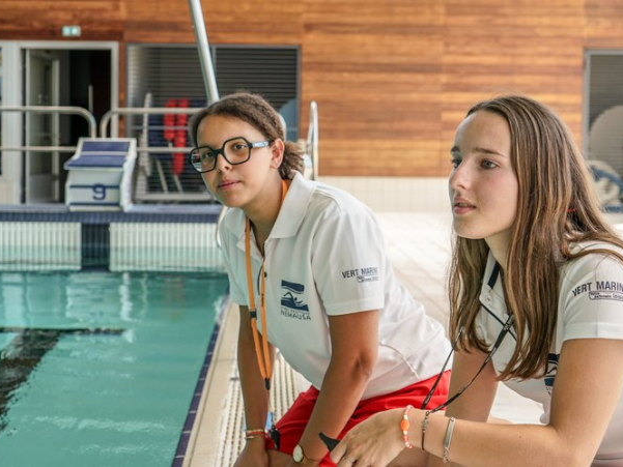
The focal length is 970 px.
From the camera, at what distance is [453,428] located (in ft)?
4.24

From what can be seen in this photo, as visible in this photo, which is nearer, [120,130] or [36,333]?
[36,333]

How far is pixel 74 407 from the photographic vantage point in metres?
3.91

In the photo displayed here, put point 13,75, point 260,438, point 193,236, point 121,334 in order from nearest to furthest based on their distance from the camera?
1. point 260,438
2. point 121,334
3. point 193,236
4. point 13,75

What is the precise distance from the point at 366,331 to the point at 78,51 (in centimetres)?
1299

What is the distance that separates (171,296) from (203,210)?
2032mm

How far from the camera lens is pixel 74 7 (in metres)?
11.8

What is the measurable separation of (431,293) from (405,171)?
6384 millimetres

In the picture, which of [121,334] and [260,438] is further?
[121,334]

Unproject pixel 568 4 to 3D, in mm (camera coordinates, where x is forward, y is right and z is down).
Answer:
(11962, 3184, -2838)

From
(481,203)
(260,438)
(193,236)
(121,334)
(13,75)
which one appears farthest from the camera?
(13,75)

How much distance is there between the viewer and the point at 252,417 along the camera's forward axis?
2.10 metres

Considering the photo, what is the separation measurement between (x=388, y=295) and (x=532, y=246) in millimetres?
685

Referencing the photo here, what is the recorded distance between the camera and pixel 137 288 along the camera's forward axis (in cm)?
680

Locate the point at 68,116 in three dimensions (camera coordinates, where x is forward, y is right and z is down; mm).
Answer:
(13587, -3400, -1642)

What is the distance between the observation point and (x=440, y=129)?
1215 centimetres

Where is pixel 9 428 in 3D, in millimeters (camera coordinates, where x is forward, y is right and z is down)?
(3596, -1119, 723)

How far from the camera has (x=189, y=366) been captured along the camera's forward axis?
460 cm

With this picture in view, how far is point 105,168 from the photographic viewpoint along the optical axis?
26.8 ft

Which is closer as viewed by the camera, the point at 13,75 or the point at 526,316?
the point at 526,316

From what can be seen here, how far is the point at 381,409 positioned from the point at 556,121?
0.84 meters

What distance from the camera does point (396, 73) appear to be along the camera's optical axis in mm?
12102

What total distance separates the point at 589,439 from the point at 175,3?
1123 cm
